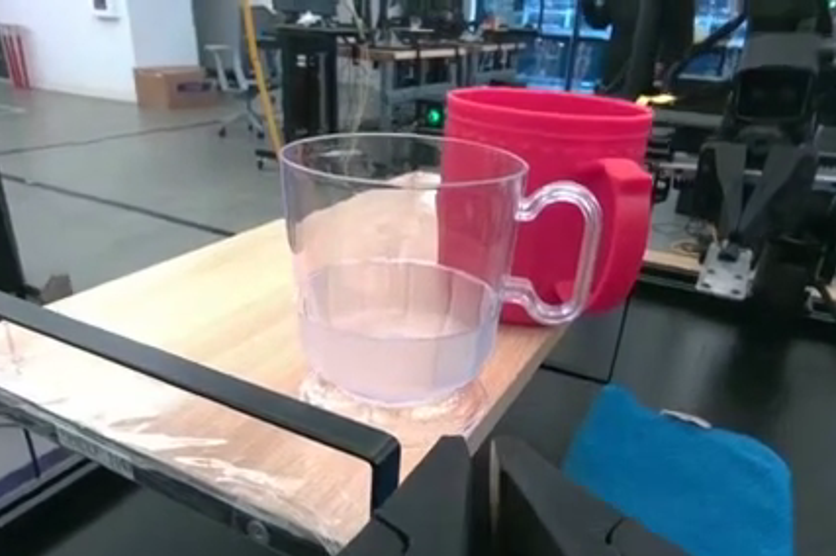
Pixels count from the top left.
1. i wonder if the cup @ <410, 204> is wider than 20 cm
no
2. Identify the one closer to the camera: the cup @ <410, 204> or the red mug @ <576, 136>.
the cup
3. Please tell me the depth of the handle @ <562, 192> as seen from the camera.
18.6 cm
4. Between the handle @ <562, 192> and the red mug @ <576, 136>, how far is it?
5.7 cm
